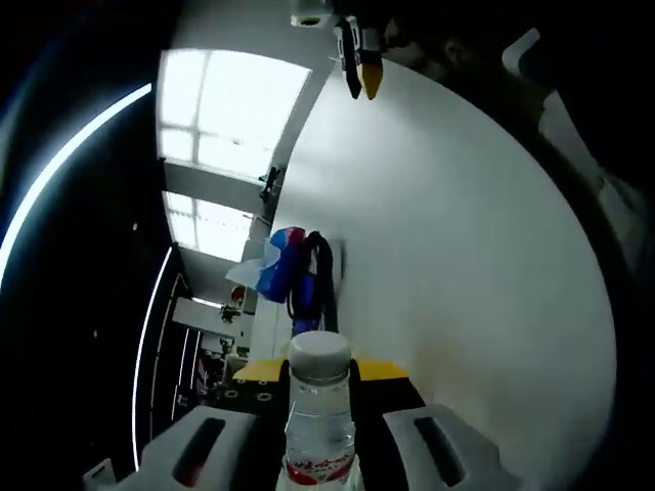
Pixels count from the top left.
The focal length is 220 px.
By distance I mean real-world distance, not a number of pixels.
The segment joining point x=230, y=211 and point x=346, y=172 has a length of 3.62 m.
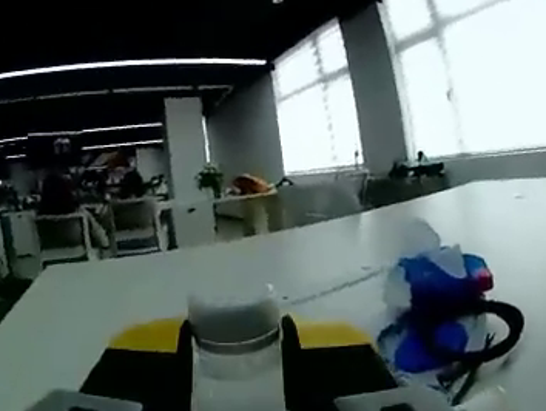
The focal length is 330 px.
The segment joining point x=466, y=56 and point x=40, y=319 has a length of 2.97 m.
